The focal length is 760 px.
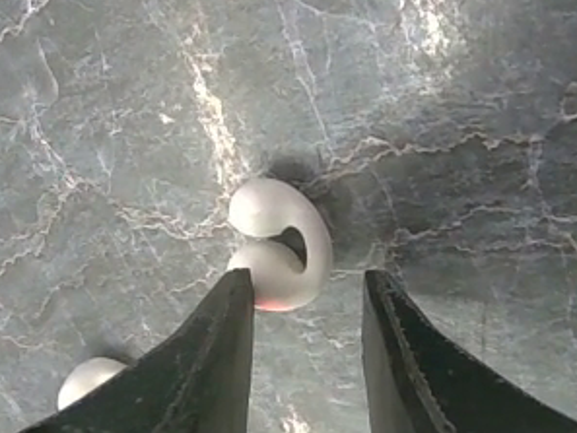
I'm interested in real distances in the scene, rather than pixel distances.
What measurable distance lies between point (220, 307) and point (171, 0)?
65mm

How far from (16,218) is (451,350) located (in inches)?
5.64

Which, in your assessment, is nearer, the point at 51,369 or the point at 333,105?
the point at 333,105

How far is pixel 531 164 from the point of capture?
128 millimetres

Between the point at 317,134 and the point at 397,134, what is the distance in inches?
0.66

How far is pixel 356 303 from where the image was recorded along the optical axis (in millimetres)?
161

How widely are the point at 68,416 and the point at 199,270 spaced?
0.324 feet

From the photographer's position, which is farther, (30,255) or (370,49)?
(30,255)

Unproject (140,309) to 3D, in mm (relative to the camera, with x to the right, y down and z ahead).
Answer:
(-38, 24, 198)

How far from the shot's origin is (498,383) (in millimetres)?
90

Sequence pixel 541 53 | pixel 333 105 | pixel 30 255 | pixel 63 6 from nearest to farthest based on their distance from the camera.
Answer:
pixel 541 53 < pixel 333 105 < pixel 63 6 < pixel 30 255

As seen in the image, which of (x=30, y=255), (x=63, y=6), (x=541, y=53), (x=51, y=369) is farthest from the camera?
(x=51, y=369)

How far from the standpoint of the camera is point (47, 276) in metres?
0.212

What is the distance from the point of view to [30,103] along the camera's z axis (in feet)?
0.606

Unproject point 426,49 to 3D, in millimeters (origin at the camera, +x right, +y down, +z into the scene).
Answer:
(24, -29, 129)

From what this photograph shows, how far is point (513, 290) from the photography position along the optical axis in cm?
14.1

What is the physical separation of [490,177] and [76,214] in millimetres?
108

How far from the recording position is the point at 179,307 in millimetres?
190

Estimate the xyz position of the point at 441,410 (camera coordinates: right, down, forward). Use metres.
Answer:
(0.017, 0.021, 0.082)

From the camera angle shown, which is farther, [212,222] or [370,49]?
[212,222]

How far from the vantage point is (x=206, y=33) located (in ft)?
0.492

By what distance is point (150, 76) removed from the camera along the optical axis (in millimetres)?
162
